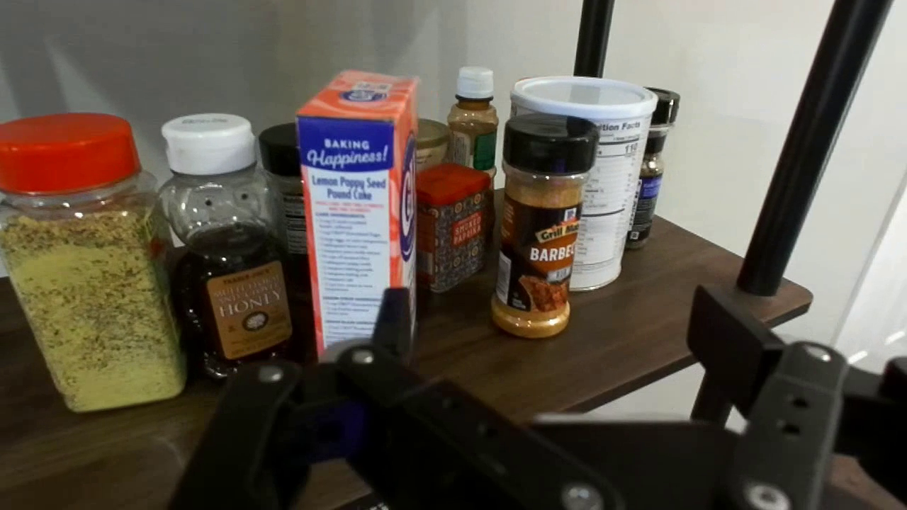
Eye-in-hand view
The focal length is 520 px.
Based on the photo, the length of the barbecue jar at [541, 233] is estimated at 5.7 inches.
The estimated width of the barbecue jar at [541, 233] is 1.8 inches.
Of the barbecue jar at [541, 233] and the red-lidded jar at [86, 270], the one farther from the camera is the barbecue jar.
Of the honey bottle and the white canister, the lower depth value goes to the honey bottle.
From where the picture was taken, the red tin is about 14.6 inches away.
